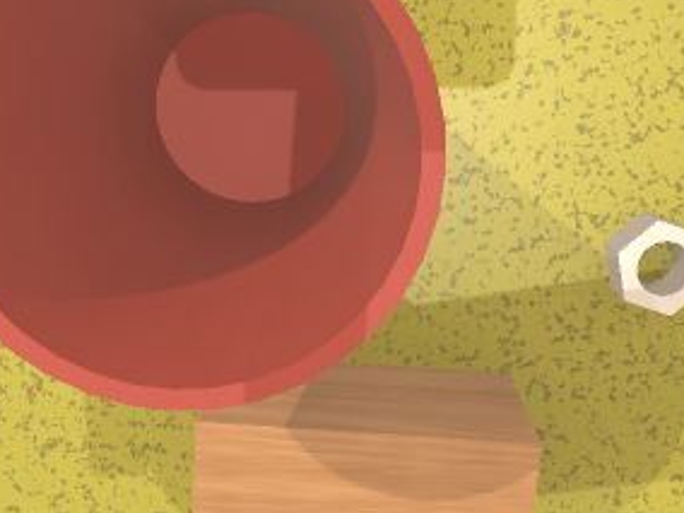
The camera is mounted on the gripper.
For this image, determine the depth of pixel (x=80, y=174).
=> ~14.0 cm.
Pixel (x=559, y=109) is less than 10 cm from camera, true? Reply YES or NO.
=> NO.
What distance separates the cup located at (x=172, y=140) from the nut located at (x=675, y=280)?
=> ~11.7 cm.
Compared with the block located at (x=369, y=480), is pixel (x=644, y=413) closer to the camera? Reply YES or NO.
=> NO.
